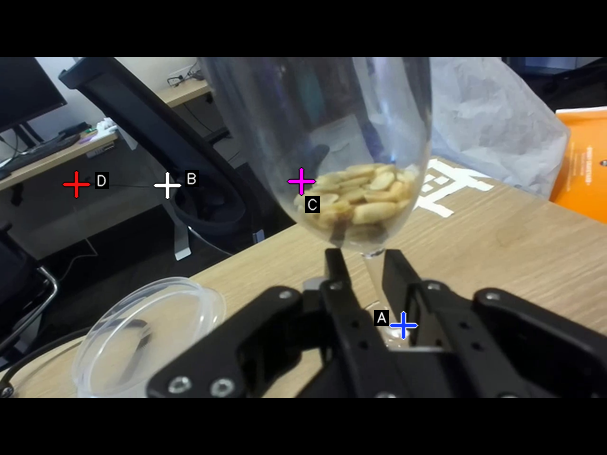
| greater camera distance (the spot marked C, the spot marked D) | the spot marked D |
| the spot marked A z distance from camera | 0.14 metres |
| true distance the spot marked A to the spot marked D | 2.93 metres |
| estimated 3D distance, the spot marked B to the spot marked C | 2.53 metres |
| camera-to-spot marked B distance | 2.46 metres |
